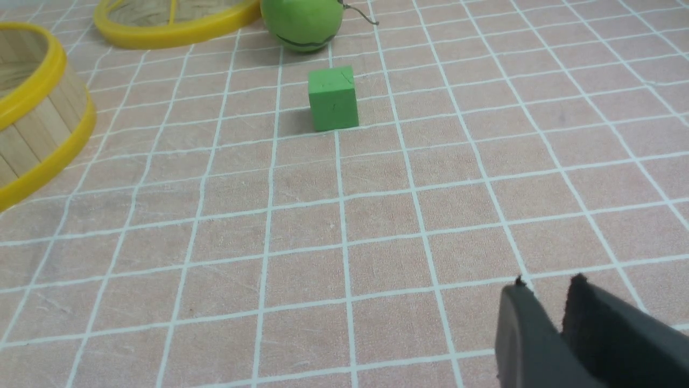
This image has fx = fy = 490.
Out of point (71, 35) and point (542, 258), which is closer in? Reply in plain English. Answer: I'd say point (542, 258).
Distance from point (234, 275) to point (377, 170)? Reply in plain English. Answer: Estimated: 12.0 centimetres.
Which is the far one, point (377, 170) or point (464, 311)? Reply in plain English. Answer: I'd go with point (377, 170).
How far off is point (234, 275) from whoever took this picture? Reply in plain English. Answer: It's about 28.8 centimetres away.
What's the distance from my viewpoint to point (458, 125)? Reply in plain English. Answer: About 36.7 centimetres from the camera.
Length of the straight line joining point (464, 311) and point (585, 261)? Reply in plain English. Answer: Roughly 7.4 centimetres in a straight line.
